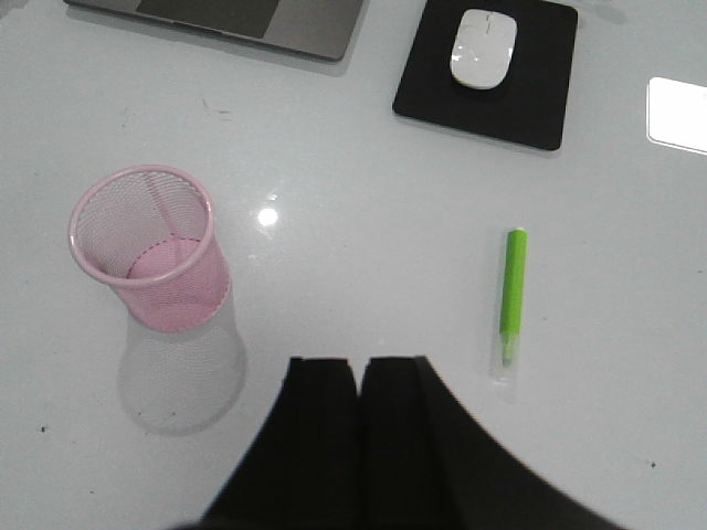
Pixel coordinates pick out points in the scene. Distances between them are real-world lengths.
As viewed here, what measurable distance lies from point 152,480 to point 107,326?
12.0 cm

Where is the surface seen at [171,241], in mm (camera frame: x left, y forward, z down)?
(145, 443, -9)

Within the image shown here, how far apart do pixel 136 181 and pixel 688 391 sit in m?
0.431

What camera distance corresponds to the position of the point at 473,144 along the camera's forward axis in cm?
51.5

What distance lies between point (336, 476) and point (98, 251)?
1.094 feet

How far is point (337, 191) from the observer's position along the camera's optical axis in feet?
1.588

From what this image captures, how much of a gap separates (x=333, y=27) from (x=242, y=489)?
556 millimetres

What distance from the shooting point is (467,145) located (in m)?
0.514

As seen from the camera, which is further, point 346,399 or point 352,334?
point 352,334

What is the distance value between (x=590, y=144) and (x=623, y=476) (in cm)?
29.6

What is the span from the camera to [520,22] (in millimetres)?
591

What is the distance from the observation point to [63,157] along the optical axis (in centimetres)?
48.8

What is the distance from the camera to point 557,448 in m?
0.391

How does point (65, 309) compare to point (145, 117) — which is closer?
point (65, 309)

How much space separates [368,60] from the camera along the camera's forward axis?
1.835ft

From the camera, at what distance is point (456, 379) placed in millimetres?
411

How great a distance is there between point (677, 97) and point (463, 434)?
1.937 ft

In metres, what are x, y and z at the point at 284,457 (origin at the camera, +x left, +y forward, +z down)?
(0.010, 0.084, 0.031)

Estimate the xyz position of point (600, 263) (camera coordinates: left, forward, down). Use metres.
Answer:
(-0.211, 0.462, 0.009)

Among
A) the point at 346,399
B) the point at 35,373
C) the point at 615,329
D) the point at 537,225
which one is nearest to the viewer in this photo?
the point at 346,399

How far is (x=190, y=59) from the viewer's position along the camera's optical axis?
549 millimetres

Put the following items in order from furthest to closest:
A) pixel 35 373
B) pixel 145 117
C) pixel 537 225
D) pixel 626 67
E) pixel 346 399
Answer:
1. pixel 626 67
2. pixel 145 117
3. pixel 537 225
4. pixel 35 373
5. pixel 346 399

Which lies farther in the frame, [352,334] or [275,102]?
[275,102]
